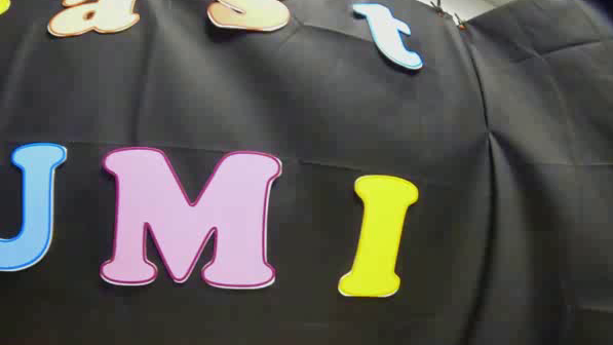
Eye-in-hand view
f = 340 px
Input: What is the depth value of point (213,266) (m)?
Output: 0.553m
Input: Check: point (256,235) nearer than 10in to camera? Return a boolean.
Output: false
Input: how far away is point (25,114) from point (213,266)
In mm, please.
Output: 513mm
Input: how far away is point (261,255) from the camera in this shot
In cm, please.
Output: 59.0cm
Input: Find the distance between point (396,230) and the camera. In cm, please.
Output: 71.9cm
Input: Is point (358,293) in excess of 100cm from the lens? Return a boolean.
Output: false
